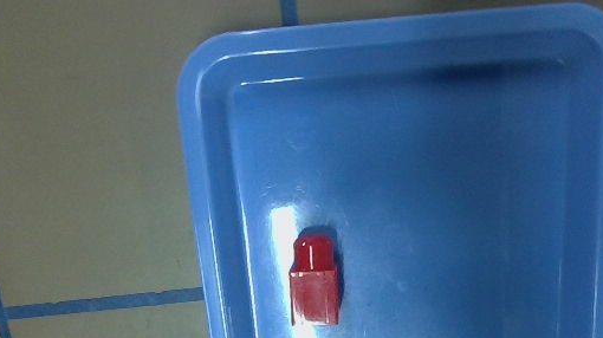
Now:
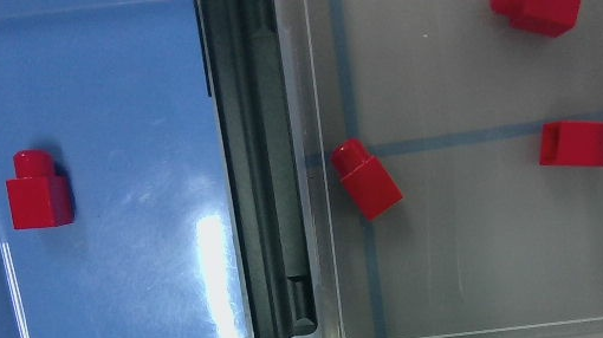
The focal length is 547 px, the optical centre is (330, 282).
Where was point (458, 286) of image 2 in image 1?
out of view
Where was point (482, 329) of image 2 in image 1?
out of view
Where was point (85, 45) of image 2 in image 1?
[378, 115]
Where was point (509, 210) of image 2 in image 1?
out of view
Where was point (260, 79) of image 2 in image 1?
out of view
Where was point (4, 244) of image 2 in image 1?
[260, 329]
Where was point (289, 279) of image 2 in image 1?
out of view
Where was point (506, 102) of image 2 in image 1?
out of view
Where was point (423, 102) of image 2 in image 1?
out of view
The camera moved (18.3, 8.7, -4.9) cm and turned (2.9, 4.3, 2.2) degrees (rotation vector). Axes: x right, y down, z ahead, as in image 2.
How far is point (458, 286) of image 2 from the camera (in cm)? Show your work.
Same point in image 1: out of view, so can't triangulate
Estimated depth ≈ 44.9 cm
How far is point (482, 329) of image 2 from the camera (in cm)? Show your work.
Same point in image 1: out of view, so can't triangulate
Estimated depth ≈ 45.7 cm
